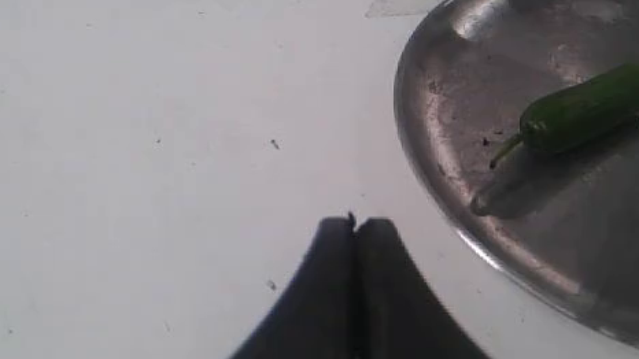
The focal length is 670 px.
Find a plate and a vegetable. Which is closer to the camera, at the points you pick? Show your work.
Plate: at (597, 243), depth ≈ 26.5 cm
Vegetable: at (583, 108), depth ≈ 29.8 cm
Comparison: 26.5 < 29.8
Answer: plate
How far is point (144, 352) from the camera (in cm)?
23.0
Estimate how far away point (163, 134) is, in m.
0.310
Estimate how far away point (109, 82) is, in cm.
33.8
